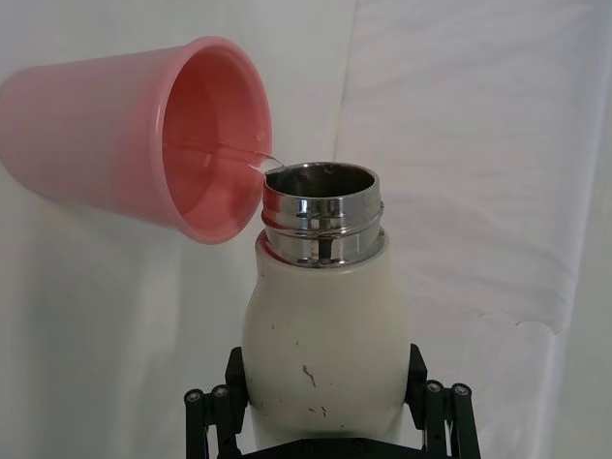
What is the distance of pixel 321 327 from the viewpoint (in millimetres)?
129

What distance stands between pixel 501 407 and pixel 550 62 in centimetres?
40.9

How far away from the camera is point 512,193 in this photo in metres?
0.450

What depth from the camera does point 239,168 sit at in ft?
0.549

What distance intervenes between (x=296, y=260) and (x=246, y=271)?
0.226 meters

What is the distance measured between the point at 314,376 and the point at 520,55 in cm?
48.6

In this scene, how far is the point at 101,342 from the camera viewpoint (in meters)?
0.201

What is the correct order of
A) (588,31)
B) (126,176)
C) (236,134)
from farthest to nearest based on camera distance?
(588,31) → (236,134) → (126,176)

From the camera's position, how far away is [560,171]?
1.422 ft

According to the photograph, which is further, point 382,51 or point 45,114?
point 382,51

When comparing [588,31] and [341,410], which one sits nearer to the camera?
[341,410]

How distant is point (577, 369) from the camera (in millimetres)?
487

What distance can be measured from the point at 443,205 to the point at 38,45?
0.430m

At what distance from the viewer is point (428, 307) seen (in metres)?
0.477

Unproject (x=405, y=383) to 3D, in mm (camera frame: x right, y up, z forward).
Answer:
(39, -61, 148)

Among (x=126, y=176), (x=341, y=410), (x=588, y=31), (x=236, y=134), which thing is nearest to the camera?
(x=126, y=176)

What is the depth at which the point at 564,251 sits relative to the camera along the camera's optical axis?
42.7cm

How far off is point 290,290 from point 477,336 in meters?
0.404

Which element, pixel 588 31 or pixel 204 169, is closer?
pixel 204 169

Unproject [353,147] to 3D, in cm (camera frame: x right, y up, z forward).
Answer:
(6.6, 11.2, 52.4)

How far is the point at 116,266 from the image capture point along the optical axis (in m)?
0.206

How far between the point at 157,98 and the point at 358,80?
47.0 cm

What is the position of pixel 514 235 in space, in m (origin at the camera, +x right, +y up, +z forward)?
(0.247, -0.007, 0.447)
